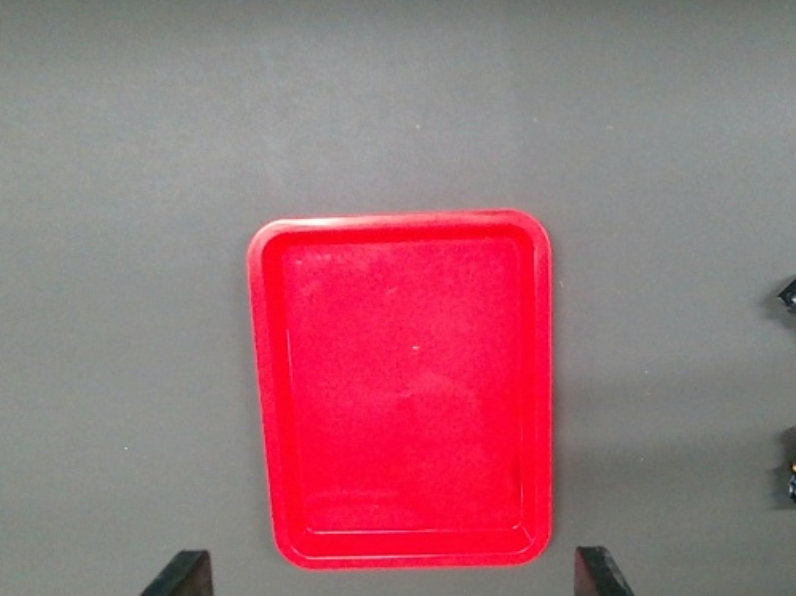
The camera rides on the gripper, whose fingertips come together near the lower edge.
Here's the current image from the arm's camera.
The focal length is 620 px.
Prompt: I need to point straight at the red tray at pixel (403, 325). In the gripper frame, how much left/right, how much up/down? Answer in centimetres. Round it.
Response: left: 2 cm / up: 5 cm

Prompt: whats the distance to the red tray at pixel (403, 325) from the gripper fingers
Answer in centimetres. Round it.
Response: approx 42 cm

